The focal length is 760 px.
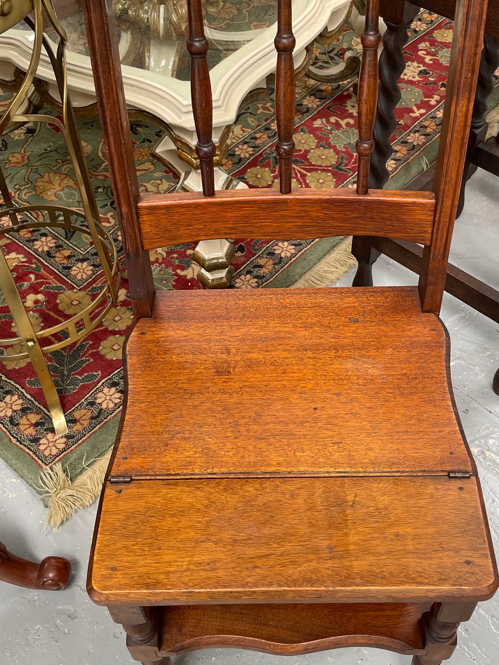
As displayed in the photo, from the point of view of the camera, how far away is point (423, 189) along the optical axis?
182cm

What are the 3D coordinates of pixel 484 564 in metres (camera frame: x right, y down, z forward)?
(0.27, 0.26, 0.88)

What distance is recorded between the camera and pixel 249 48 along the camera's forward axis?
1.64 metres

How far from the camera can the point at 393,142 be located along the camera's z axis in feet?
6.83

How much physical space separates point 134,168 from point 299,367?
35 centimetres

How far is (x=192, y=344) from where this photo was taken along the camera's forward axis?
3.58 ft

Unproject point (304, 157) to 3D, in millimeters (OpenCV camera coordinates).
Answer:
(151, -477, 2049)

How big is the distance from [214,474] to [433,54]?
6.07 ft

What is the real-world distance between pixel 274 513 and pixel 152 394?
24 cm

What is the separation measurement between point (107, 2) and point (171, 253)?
106 centimetres

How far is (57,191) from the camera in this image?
79.1 inches

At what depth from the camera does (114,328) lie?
1730mm

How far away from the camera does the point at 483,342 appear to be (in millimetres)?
1714

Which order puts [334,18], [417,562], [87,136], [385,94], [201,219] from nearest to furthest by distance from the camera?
[417,562]
[201,219]
[385,94]
[334,18]
[87,136]

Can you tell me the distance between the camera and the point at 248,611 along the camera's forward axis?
1133 millimetres

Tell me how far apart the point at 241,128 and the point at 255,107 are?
119 mm

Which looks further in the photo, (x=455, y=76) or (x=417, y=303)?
(x=417, y=303)

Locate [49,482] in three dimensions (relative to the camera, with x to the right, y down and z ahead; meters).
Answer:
(-0.38, 0.29, 1.49)

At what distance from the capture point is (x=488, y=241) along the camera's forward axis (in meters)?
1.89

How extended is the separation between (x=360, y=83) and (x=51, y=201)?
125cm

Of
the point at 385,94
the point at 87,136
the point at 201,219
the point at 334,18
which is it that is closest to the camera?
the point at 201,219

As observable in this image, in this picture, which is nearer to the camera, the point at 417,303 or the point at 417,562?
the point at 417,562
